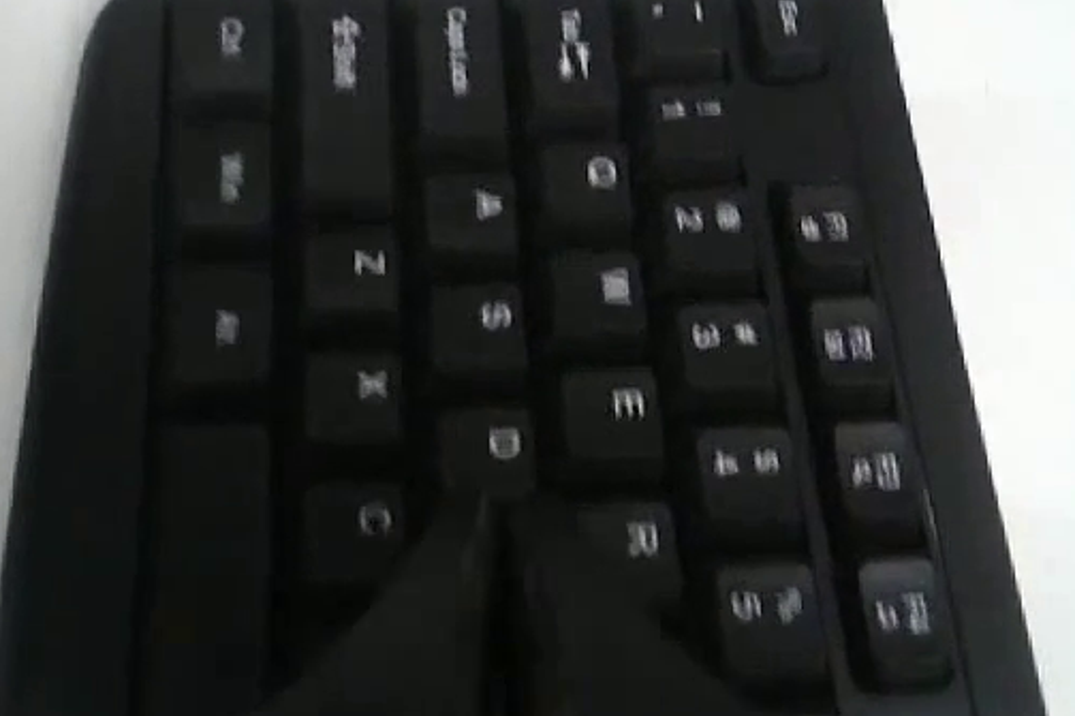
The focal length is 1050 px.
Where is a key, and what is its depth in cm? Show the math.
Pixel: (345, 37)
Edge pixels: (301, 112), (389, 110)
Span in the image = √((389 − 301)² + (112 − 110)²) = 88 px
True span ≈ 1.4 cm
Depth = focal length × true span / span in the image = 1050 × 1.4 / 88 = 16.7 cm
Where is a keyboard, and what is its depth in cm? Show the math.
Pixel: (571, 240)
Edge pixels: (24, 424), (975, 424)
Span in the image = 975 − 24 = 951 px
True span ≈ 14.2 cm
Depth = focal length × true span / span in the image = 1050 × 14.2 / 951 = 15.7 cm
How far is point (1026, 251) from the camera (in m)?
0.193
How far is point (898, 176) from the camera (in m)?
0.175
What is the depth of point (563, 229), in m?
0.165
